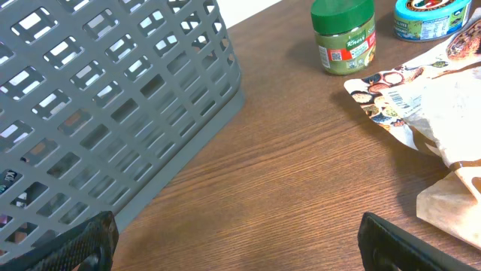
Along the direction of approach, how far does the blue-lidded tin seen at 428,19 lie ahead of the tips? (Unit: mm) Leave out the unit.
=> 233
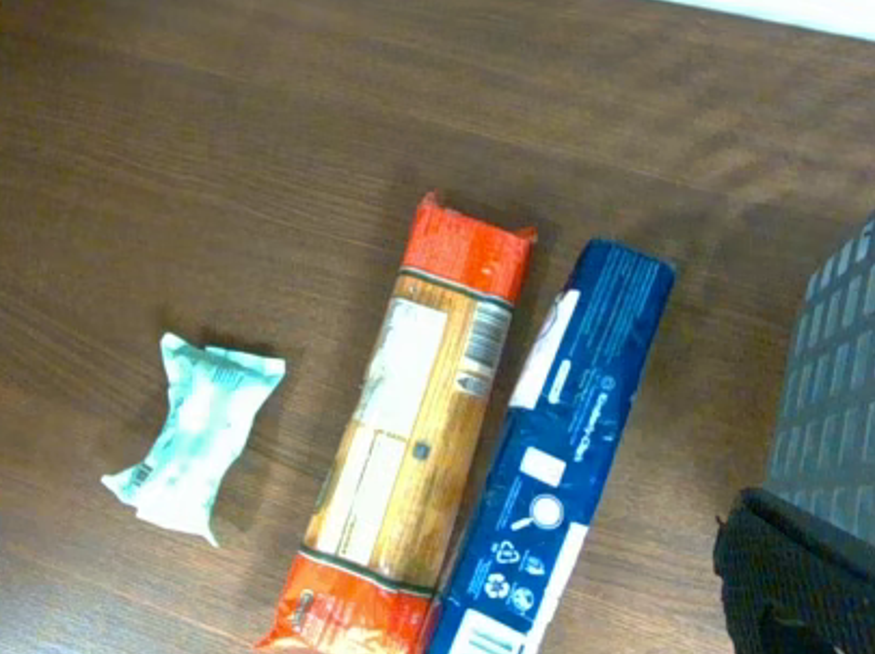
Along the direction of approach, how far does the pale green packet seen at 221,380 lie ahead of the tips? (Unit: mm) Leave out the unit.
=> 305
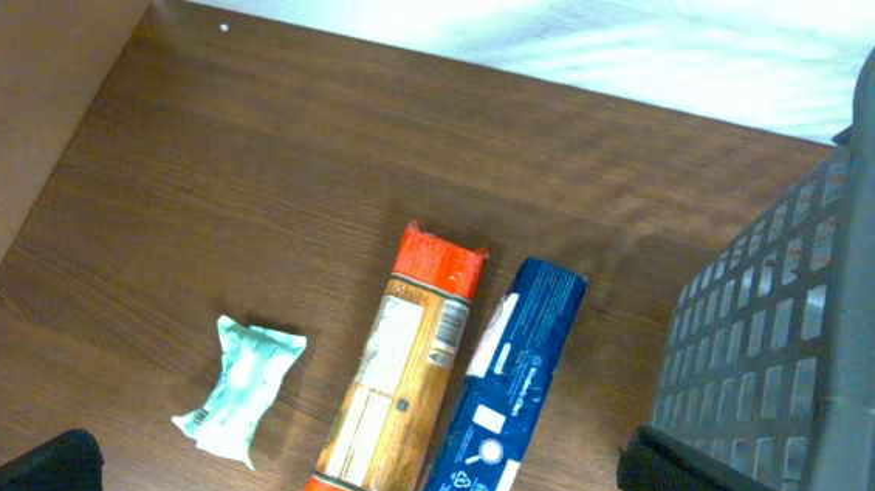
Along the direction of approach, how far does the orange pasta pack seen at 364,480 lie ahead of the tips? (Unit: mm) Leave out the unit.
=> 223
